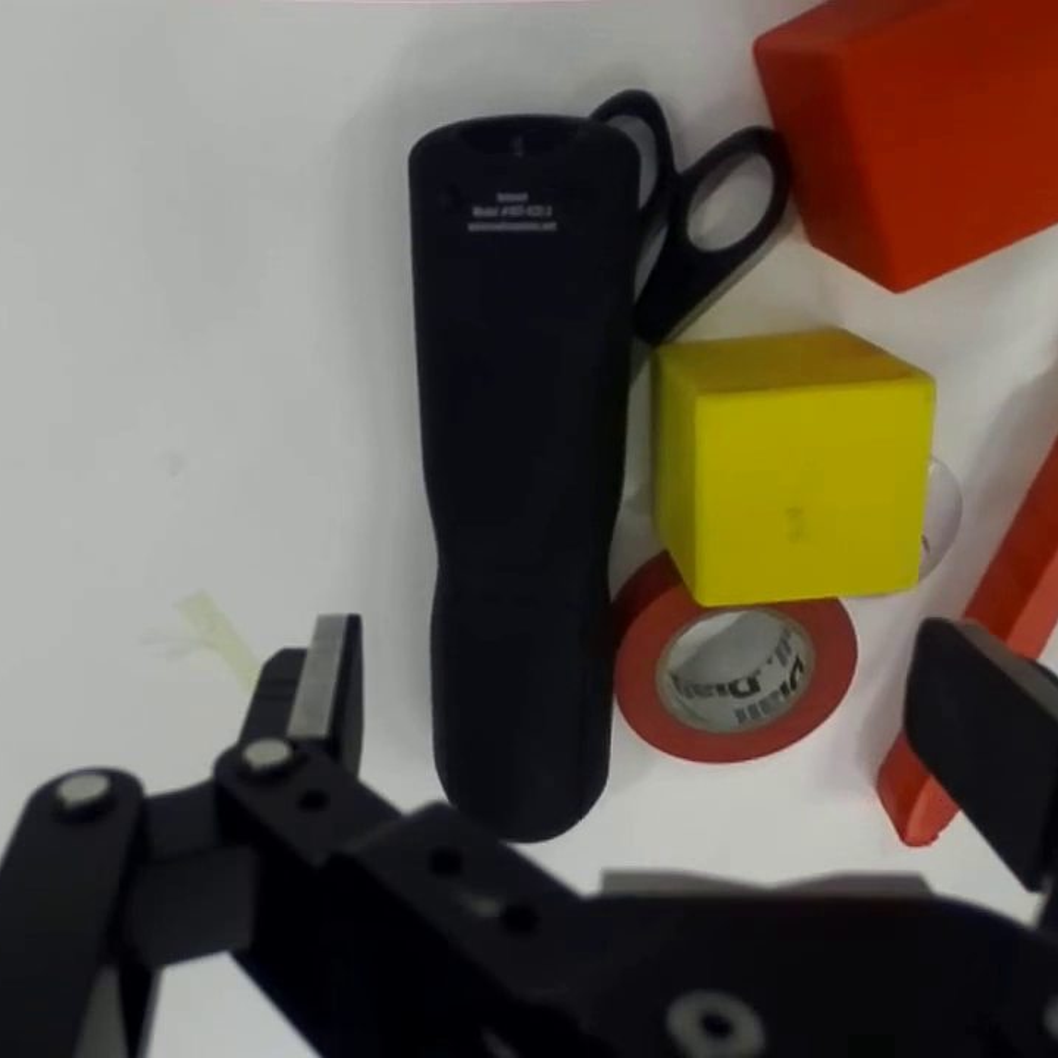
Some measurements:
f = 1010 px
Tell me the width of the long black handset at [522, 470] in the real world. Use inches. ~1.9 in
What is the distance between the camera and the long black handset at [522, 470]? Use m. ~0.238 m
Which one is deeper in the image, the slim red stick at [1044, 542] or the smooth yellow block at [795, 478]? the slim red stick
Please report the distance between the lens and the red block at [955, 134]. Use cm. ~18.5 cm
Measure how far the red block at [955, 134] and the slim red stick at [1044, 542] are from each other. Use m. ~0.125 m
